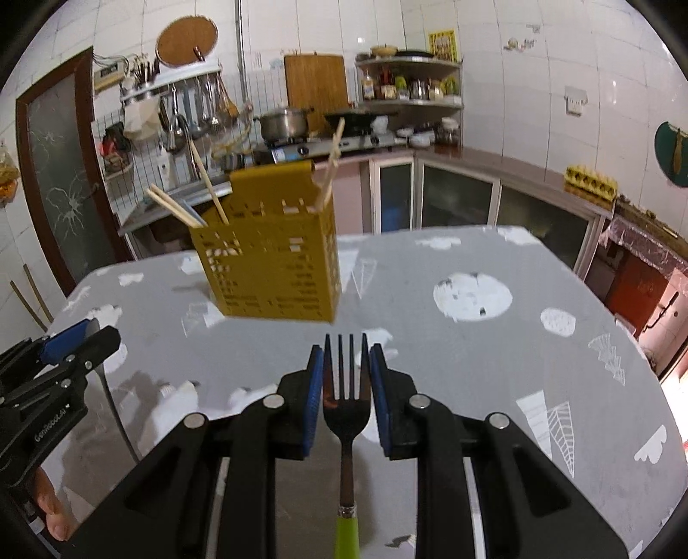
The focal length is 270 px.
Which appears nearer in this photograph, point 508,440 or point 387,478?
point 508,440

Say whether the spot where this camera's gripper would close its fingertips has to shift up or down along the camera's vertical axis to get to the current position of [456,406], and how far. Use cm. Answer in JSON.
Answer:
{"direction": "down", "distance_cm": 7.4}

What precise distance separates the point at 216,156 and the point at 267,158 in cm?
41.1

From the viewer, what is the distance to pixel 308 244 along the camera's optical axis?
0.819ft

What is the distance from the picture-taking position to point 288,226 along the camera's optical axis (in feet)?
0.788

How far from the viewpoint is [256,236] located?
9.82 inches

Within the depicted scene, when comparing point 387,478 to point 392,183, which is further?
point 392,183

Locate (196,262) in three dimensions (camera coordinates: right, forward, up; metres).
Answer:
(-0.272, 0.430, 0.037)

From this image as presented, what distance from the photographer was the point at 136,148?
990 millimetres

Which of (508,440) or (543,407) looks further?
(543,407)

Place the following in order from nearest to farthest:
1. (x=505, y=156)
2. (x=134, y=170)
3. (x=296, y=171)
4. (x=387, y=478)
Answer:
(x=387, y=478) < (x=296, y=171) < (x=134, y=170) < (x=505, y=156)

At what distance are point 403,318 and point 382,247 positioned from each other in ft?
0.509

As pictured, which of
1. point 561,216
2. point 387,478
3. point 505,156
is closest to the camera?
point 387,478

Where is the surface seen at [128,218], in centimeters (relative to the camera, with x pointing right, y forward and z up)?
(-95.1, 85.2, 28.3)

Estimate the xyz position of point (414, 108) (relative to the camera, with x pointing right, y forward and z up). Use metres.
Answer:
(0.529, 1.654, 1.328)

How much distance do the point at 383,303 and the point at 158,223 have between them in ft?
3.471

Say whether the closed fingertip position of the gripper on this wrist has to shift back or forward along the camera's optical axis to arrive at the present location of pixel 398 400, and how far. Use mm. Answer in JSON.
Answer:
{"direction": "back", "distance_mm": 48}

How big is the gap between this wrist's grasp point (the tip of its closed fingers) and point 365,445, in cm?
11.0

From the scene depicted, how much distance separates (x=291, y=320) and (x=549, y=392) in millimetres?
301

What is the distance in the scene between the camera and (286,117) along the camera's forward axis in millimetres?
1070

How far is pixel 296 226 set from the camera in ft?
0.786

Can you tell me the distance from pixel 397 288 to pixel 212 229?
0.235 m

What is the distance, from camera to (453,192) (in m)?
1.287

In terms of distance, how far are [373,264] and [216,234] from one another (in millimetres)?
222

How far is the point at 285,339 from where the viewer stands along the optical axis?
0.285 metres

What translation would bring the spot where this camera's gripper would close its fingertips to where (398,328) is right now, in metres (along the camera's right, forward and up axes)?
(0.058, 0.156, -0.014)

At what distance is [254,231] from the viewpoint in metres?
0.246
